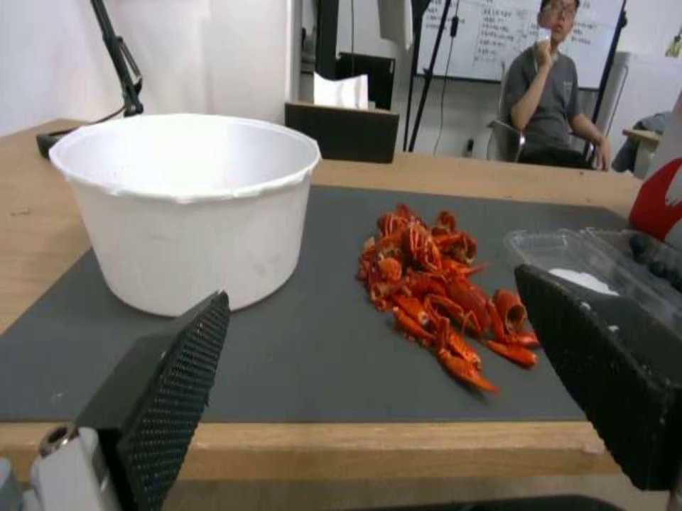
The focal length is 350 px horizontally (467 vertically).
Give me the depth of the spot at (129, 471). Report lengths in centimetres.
6.6 cm.
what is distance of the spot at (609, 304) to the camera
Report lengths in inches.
3.4 in.
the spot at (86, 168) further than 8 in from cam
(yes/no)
Yes.
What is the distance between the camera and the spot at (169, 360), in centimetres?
8.2 cm.
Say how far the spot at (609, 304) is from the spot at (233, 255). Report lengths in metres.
0.240 m.
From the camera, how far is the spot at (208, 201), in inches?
9.4 in.
